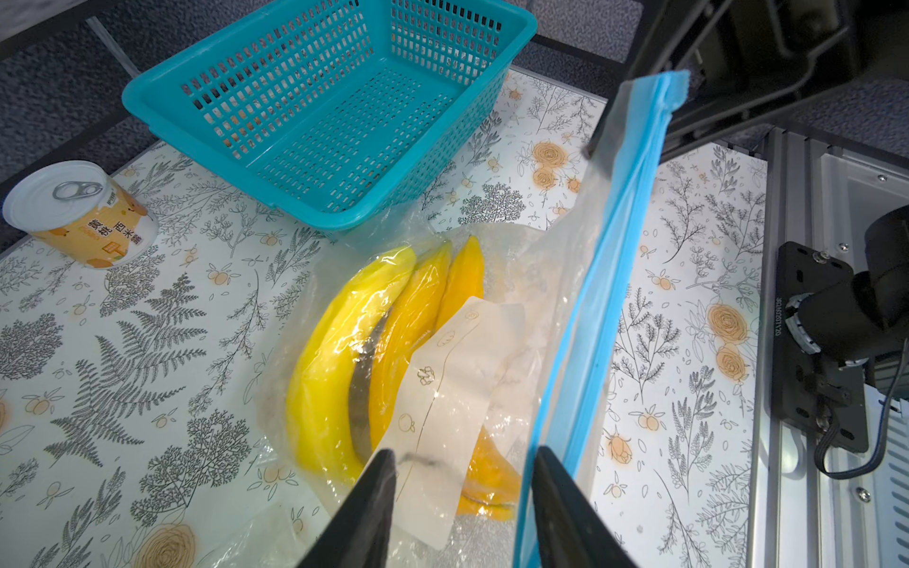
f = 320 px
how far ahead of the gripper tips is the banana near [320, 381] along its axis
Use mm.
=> 93 mm
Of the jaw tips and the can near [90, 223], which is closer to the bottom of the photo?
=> the jaw tips
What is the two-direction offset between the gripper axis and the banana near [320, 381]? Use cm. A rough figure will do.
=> 9 cm to the left, 6 cm down
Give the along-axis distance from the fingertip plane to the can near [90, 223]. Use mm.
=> 208 mm
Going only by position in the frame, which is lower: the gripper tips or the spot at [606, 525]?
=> the spot at [606, 525]
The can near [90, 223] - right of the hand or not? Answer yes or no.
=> no
